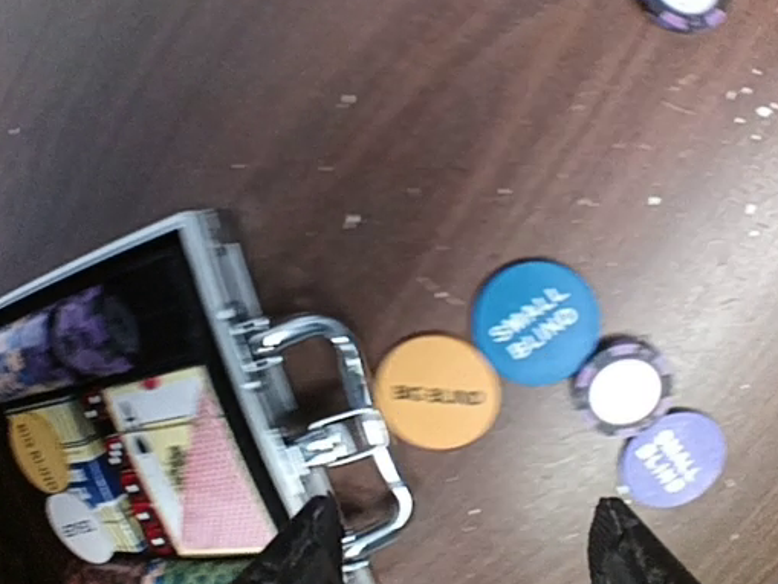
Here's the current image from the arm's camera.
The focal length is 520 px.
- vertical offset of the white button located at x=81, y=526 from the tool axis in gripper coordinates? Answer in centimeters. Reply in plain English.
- The up/down move of the end effector in its own frame that lines it up with the white button located at x=81, y=526 is 13.0 centimeters down.
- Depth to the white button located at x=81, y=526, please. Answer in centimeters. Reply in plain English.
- Seen from the camera, the white button located at x=81, y=526 lies at a depth of 20.2 centimeters.
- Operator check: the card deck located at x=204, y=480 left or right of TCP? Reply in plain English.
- With the gripper as reference, the card deck located at x=204, y=480 sits to the left.
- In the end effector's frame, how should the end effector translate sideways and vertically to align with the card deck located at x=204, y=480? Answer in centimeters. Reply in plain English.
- The sideways and vertical offset from the gripper's axis to the card deck located at x=204, y=480 is 11.3 centimeters left and 8.0 centimeters down.
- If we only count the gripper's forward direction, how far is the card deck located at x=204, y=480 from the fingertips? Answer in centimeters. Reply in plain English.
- Projected onto the approach axis, the distance from the fingertips to the card deck located at x=204, y=480 comes to 7.0 centimeters.
